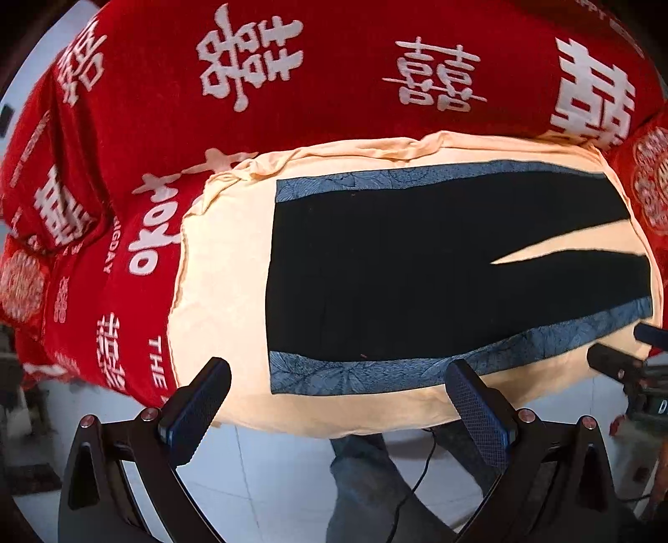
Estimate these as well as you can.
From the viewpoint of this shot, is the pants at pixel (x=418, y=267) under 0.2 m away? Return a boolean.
False
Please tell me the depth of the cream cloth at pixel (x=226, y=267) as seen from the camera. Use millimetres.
~424 mm.
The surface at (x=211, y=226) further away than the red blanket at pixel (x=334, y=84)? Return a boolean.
True
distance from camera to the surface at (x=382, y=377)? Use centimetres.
~32.8 cm.
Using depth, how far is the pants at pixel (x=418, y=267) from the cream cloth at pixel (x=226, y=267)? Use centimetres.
~32.0 cm.
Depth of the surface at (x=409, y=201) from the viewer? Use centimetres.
~41.1 cm.
